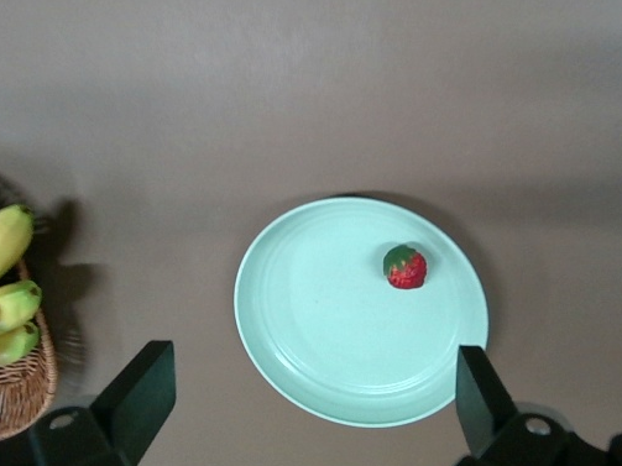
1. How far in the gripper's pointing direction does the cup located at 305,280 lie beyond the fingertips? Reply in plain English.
I can't spot any cup.
2. What's the distance between the gripper's fingertips and the plate located at 319,323? Reply in plain English.
Right now, the plate located at 319,323 is 0.244 meters from the gripper tips.
